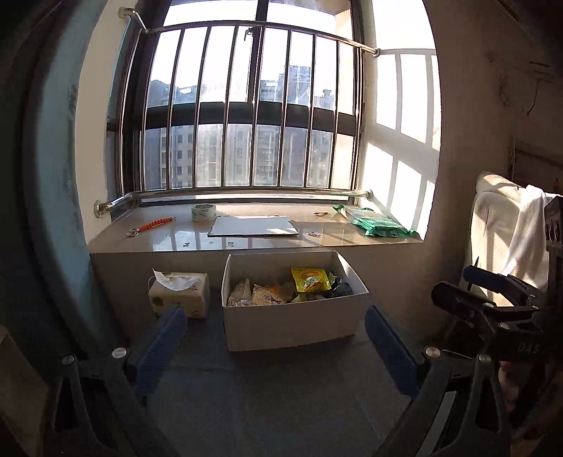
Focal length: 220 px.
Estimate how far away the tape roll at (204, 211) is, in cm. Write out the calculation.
True span ≈ 9.4 cm
Edges: (191, 212), (216, 212)
Span in pixels = 216 - 191 = 25 px
Depth = focal length · true span / span in pixels = 220 · 9.4 / 25 = 82.7 cm
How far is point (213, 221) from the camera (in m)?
0.763
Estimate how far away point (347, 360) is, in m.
0.376
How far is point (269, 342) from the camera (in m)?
0.392
